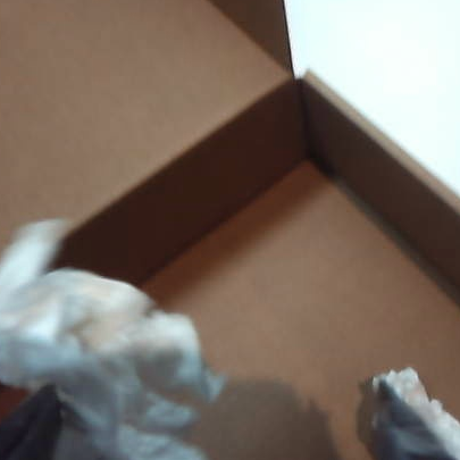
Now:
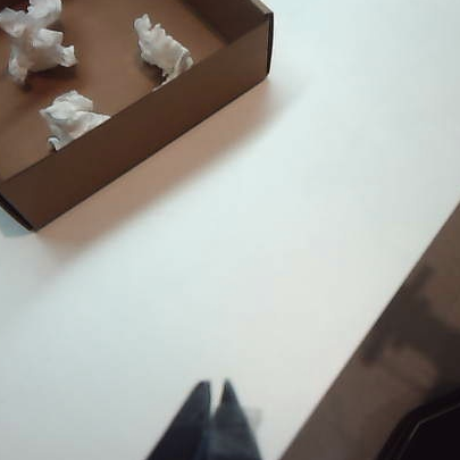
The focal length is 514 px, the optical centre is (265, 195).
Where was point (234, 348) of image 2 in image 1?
out of view
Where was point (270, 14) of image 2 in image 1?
out of view
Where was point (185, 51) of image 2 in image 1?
out of view
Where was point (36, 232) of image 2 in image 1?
out of view
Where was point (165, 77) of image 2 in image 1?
out of view
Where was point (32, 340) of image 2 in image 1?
out of view
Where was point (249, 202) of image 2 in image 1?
out of view
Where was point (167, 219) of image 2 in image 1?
out of view
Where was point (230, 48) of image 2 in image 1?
out of view
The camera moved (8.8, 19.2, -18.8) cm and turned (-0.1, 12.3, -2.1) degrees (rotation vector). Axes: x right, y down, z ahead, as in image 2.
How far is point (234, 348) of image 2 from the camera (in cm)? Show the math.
Same point in image 1: out of view, so can't triangulate
Depth by eye ≈ 30.6 cm
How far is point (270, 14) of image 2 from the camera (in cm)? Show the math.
Same point in image 1: out of view, so can't triangulate
Depth by eye ≈ 33.9 cm
